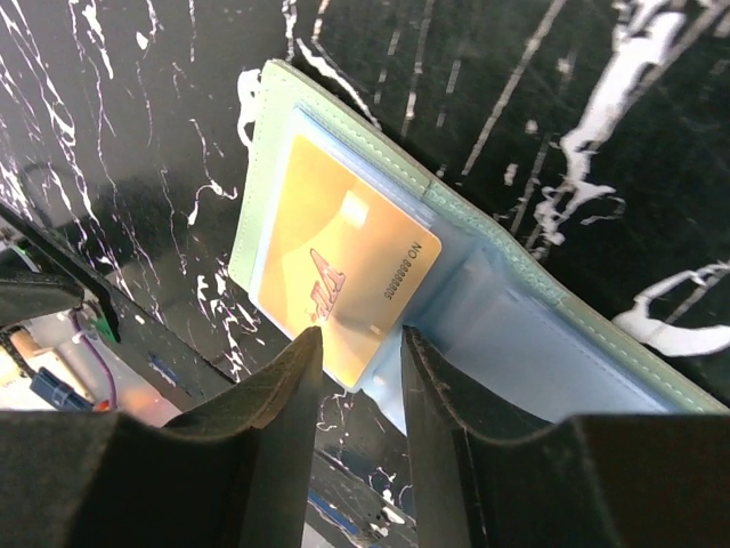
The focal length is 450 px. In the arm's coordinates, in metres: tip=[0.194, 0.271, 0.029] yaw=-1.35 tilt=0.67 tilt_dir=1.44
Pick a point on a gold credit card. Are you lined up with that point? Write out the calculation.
Gold credit card: at (348, 259)
Spot straight below the gripper: (371, 328)
Offset right in the image ≈ -0.010 m
Offset up in the image ≈ 0.024 m
Image right, in the arm's axes = (cos(yaw), sin(yaw)) = (cos(-1.35), sin(-1.35)) = (0.219, -0.976)
Image up, in the arm's axes = (-sin(yaw), cos(yaw)) = (0.976, 0.219)
Move = offset right × image right + offset up × image up = -0.010 × (0.219, -0.976) + 0.024 × (0.976, 0.219) = (0.021, 0.015) m
Target = tip + move = (0.194, 0.271) + (0.021, 0.015) = (0.215, 0.286) m
Length of the move = √(0.021² + 0.015²) = 0.026 m
Lined up (within 0.02 m)? 0.026 ≥ 0.02, so no
